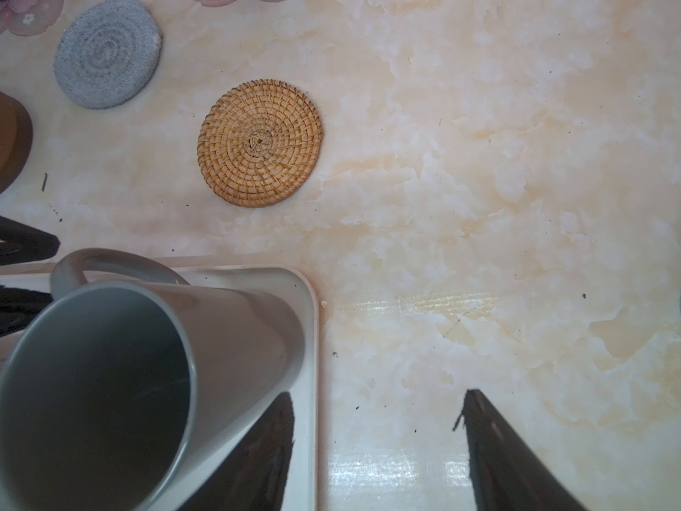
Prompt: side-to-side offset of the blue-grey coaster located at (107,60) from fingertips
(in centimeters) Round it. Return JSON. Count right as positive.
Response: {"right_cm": -25}

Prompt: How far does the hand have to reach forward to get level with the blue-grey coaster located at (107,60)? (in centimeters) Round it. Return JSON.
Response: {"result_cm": 25}

